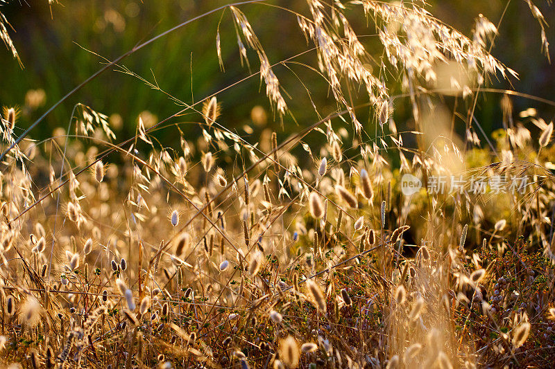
The scene depth at the seed pod at pixel x=275, y=151 is 34 inches.
The distance from the camera to the point at x=236, y=315 is 32 inches.
The actual distance between the point at x=236, y=315 and the seed pod at pixel x=275, y=151 is close to 7 inches.
